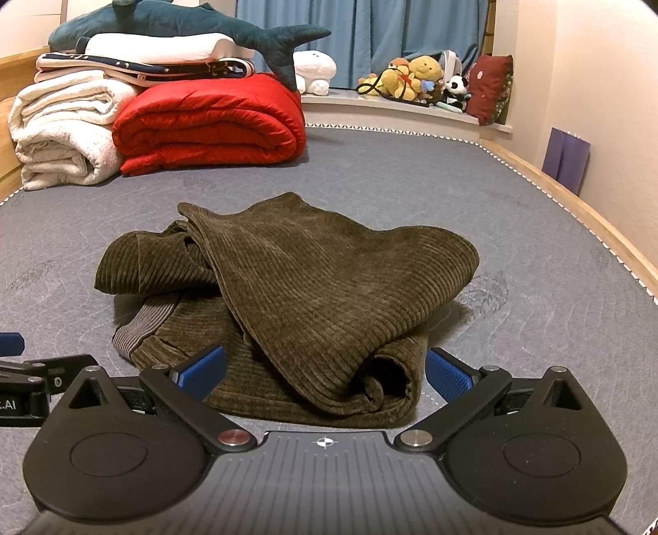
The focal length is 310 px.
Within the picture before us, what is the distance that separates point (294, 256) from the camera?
369mm

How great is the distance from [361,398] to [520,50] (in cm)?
152.9

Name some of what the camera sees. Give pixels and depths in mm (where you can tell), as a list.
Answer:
- rolled red duvet [205,123]: 671 mm
- plush shark [185,16]

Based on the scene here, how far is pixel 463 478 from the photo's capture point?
4.3cm

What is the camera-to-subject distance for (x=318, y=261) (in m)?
0.360

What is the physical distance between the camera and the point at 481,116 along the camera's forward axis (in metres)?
1.118

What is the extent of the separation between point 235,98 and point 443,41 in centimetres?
157.2

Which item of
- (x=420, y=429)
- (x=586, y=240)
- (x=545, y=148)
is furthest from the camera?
(x=545, y=148)

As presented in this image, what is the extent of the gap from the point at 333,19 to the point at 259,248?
1765 mm

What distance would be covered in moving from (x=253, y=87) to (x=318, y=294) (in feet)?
2.200

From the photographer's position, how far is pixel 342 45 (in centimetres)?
143.0

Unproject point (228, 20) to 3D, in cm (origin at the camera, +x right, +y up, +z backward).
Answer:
(-30.7, 79.2, -67.3)

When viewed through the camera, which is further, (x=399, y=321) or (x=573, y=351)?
(x=573, y=351)

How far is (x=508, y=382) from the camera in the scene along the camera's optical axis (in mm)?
76

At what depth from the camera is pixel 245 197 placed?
0.618 meters

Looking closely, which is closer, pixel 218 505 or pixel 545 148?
pixel 218 505

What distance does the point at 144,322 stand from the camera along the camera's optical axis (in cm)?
29.6

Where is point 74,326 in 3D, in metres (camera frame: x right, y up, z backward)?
(-0.338, -0.067, -0.304)
